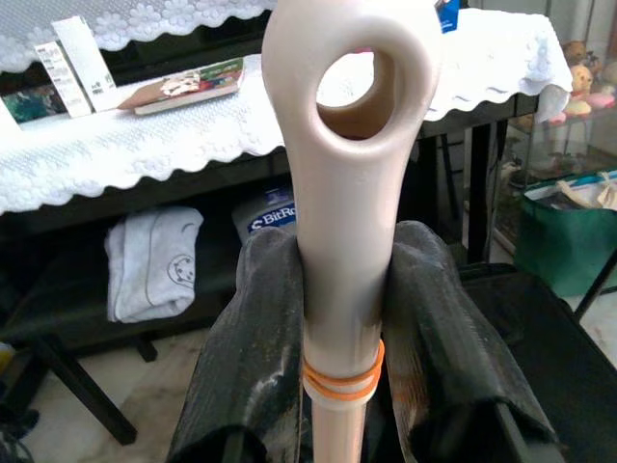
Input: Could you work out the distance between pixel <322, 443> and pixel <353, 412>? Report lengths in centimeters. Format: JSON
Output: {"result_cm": 2.2}
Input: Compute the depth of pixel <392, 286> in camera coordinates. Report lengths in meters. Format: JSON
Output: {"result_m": 0.082}
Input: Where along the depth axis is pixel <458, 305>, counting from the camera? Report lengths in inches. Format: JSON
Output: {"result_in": 2.6}
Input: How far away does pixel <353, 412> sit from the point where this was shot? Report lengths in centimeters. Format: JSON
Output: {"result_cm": 11.7}
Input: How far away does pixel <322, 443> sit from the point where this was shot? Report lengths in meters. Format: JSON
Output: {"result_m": 0.129}
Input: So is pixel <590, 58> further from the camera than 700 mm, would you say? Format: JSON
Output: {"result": true}
